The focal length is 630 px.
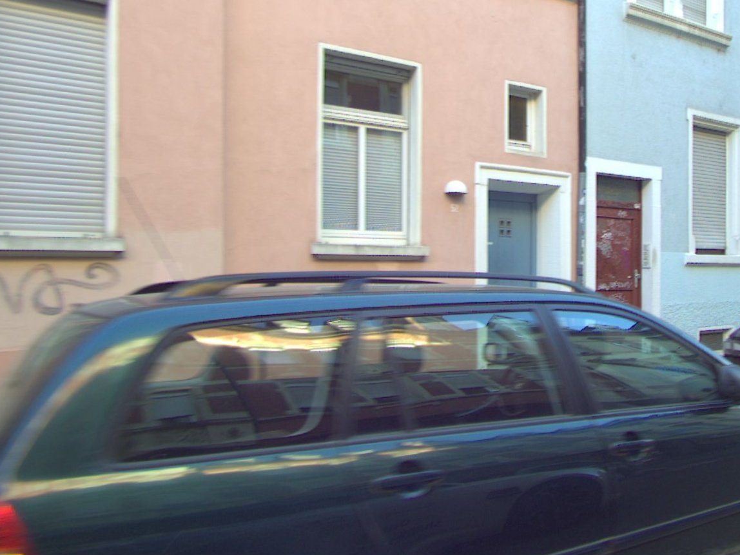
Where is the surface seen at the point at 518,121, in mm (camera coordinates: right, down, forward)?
(1976, -1983, 8197)

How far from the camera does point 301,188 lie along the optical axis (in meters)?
6.34

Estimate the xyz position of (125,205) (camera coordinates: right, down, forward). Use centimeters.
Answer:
(-201, -58, 549)

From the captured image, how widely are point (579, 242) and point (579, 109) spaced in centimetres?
166

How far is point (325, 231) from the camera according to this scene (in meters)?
6.69

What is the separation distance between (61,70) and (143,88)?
604 millimetres

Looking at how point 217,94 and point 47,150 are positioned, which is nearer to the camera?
point 47,150

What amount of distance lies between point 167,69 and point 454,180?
3088 millimetres

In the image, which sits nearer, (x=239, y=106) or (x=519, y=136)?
(x=239, y=106)

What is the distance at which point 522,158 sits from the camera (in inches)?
299

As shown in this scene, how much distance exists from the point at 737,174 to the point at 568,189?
380 centimetres

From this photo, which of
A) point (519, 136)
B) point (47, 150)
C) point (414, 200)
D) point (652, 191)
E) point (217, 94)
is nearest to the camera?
point (47, 150)

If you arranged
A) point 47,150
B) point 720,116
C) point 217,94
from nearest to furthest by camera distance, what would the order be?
point 47,150 → point 217,94 → point 720,116

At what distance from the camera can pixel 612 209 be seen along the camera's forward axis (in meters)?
8.70

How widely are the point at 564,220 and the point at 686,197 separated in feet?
8.54

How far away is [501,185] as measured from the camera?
7947 millimetres

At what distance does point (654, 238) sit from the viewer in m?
8.79

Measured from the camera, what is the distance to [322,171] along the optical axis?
6.76 meters

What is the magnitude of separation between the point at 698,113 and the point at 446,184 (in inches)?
195

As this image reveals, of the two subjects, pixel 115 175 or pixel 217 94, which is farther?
pixel 217 94

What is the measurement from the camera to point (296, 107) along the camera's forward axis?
20.5ft

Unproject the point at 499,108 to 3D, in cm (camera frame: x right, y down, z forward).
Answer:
(156, -194, 741)

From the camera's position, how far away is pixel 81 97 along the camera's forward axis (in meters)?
5.50
